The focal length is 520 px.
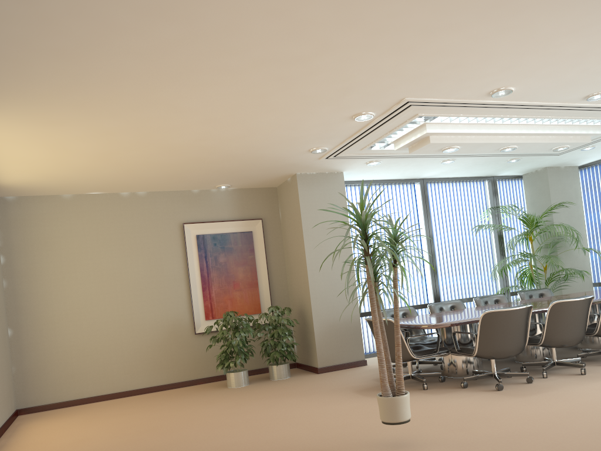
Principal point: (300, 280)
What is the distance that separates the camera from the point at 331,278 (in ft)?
26.0

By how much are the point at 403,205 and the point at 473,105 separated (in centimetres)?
386

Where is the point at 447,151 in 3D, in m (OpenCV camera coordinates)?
(1.87, -1.65, 6.59)

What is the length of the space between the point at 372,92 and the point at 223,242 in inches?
161

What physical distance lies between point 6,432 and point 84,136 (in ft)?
11.9

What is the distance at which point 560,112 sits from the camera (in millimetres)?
6200

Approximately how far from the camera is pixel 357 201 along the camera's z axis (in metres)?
9.02

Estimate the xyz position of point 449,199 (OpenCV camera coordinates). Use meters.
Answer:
(2.80, -1.53, 9.74)

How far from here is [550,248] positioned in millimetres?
8981

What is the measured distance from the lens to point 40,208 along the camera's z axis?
7.38 metres

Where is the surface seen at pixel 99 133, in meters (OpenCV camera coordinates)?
(-1.99, -1.45, 5.12)

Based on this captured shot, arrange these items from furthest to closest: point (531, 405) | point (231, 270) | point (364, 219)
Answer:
point (231, 270)
point (531, 405)
point (364, 219)

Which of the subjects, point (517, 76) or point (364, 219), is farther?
point (517, 76)

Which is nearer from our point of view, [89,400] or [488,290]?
[89,400]

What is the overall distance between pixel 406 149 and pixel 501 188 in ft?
14.2

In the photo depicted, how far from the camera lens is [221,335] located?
731cm

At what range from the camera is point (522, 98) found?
552 cm

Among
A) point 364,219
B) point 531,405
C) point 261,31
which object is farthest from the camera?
point 531,405

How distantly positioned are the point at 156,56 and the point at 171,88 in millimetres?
569

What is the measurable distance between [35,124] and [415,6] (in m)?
3.43

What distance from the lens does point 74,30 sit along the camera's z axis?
3.22 metres

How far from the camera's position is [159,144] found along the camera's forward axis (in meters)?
5.69

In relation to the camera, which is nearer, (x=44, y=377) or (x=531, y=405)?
(x=531, y=405)
